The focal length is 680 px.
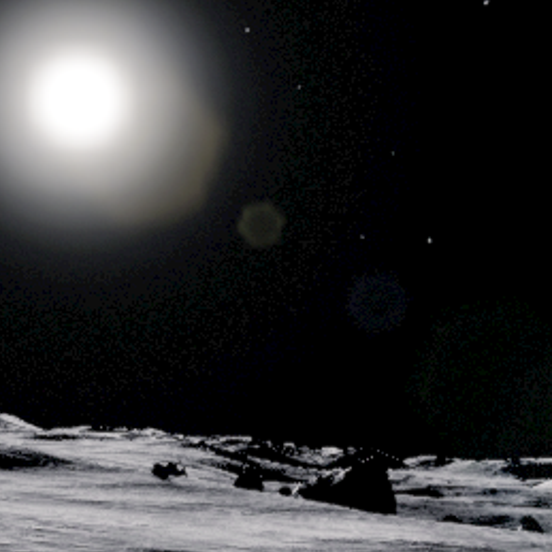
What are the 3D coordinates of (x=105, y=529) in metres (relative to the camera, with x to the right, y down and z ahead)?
(-8.09, 12.40, 33.68)

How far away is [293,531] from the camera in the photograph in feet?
133

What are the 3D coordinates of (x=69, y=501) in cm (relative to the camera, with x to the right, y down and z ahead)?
(-1339, 1506, 4595)

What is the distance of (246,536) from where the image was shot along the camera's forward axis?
1428 inches

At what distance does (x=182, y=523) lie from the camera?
3954 centimetres

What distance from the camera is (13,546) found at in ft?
86.6

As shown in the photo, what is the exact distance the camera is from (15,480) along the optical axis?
60.5 metres

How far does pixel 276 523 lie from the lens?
44571 mm

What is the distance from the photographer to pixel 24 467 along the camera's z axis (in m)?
71.4

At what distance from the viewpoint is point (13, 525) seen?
32257mm

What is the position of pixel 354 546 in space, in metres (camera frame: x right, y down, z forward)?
(4.28, 14.42, 36.01)

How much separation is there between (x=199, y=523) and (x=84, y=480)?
2972cm

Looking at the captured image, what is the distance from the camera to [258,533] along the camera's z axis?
124 ft
